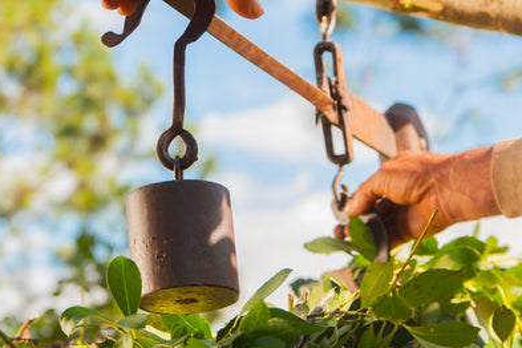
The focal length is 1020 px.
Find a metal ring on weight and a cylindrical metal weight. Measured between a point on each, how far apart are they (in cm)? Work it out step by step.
Metal ring on weight: at (169, 141), depth: about 92.8 cm
Cylindrical metal weight: at (183, 246), depth: about 88.8 cm
Difference across the image: about 9.5 cm
Depth difference = 92.8 - 88.8 = 4.0 cm
Straight-line distance = sqrt(difference across the image^2 + depth difference^2) = sqrt(9.5^2 + 4.0^2) = 10.3 cm
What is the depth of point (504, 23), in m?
1.370
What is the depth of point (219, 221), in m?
0.915
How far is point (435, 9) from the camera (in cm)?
129.6
